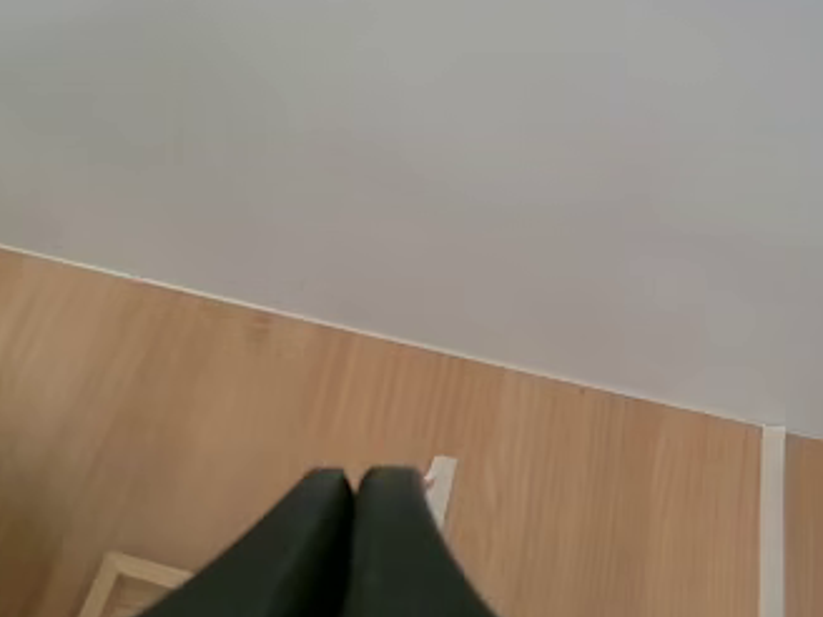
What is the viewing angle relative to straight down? 34°
